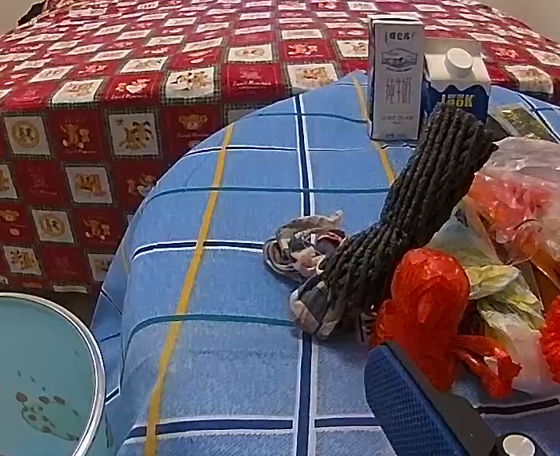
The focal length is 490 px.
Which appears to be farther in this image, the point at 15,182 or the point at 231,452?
the point at 15,182

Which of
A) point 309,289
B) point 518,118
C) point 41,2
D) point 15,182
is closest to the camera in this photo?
point 309,289

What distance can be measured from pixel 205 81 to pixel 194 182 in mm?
349

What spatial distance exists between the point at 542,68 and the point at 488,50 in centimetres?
11.1

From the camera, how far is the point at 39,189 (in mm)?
806

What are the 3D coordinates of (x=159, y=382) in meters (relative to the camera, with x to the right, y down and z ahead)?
(-0.062, 0.084, 0.248)

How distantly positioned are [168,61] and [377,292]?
67.4 centimetres

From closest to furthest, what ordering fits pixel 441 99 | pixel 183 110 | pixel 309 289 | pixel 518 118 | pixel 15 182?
pixel 309 289, pixel 441 99, pixel 518 118, pixel 183 110, pixel 15 182

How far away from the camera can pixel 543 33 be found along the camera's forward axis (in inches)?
84.18

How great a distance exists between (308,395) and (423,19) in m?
1.053

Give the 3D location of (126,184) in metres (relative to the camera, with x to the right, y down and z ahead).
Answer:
(-0.262, -0.075, 0.800)

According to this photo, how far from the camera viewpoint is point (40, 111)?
2.347ft

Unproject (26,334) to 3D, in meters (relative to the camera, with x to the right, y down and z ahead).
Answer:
(-0.195, 0.086, 0.336)

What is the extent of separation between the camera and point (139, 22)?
3.844 feet

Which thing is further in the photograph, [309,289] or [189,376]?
[309,289]

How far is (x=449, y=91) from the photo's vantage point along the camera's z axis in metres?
0.468

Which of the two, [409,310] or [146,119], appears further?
[146,119]

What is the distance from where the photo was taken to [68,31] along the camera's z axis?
118.6 cm

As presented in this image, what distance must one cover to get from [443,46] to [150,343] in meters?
0.409

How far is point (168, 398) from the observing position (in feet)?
0.788

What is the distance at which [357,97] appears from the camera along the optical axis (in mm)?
581

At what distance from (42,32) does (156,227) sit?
116.9cm

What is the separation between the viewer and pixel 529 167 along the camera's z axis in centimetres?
27.1
